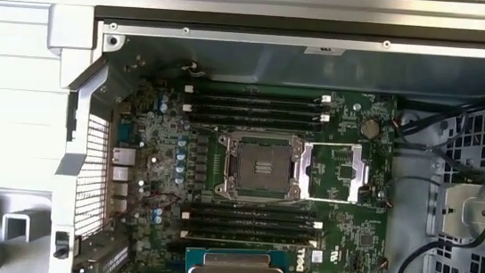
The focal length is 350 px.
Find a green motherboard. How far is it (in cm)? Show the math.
Position in the image: (253, 167)
Edges: (131, 190), (386, 212)
Size in the image = √((386 - 131)² + (212 - 190)²) = 256 px
Actual size ≈ 28.6 cm
Depth = focal length × actual size / size in the image = 350 × 28.6 / 256 = 39.1 cm
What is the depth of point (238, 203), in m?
0.393
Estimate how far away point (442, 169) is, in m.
0.395
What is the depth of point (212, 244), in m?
0.391
